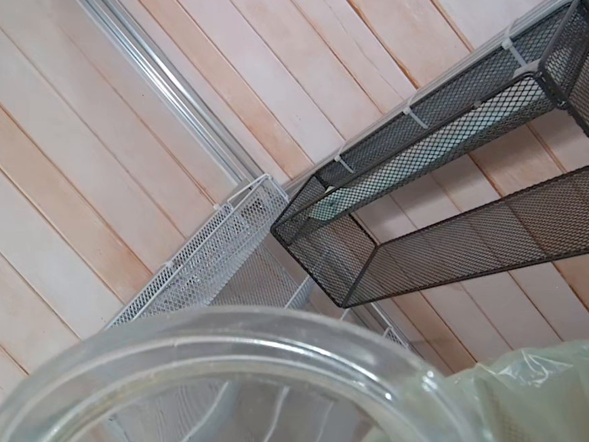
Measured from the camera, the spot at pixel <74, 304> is 55 centimetres away.
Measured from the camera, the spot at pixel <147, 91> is 70 centimetres away.
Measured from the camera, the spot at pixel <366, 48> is 53 centimetres away.
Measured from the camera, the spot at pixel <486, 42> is 43 centimetres away.
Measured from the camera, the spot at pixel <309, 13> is 54 centimetres away.
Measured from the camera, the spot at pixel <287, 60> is 59 centimetres away.
